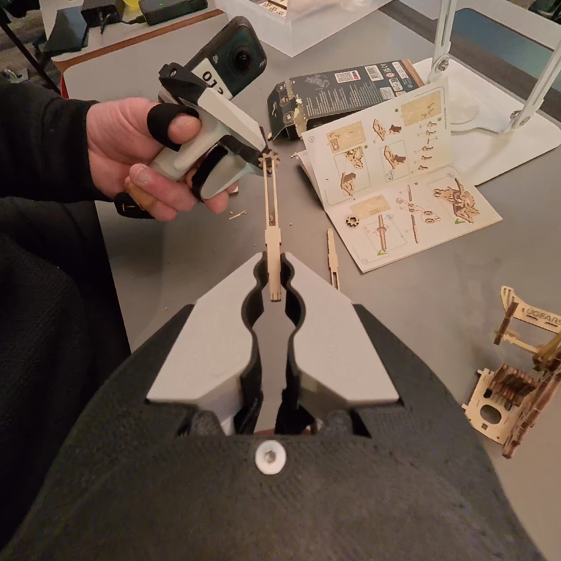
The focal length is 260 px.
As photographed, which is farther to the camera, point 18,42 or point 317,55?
point 18,42

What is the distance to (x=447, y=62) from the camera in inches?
14.13

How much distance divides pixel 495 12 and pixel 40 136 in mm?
704

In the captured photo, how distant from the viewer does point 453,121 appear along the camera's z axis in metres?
0.335

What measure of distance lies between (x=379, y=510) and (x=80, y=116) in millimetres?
304

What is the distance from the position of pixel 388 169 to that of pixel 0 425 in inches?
15.33

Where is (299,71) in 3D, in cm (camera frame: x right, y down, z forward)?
(3.0, -34.0, 41.9)

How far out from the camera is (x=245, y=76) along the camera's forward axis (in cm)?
25.4

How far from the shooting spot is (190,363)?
2.82 inches

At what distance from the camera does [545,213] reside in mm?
282

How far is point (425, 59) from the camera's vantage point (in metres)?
0.401

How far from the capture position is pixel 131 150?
0.216 metres

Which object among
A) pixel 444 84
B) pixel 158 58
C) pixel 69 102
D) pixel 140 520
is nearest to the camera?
pixel 140 520

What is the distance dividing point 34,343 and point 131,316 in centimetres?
8.7

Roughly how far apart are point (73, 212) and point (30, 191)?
0.100 meters

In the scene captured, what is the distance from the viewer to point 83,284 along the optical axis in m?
0.282

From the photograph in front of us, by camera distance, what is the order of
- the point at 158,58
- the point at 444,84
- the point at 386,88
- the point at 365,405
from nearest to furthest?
the point at 365,405 → the point at 444,84 → the point at 386,88 → the point at 158,58

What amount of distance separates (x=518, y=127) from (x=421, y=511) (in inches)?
17.15

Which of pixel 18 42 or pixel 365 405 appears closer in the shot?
pixel 365 405

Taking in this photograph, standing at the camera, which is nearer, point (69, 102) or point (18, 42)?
point (69, 102)

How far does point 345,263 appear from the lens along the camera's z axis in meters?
0.273

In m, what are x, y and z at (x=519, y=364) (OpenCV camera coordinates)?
(0.202, 0.071, 0.223)

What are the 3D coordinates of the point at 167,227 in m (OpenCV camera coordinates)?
(-0.136, -0.063, 0.306)
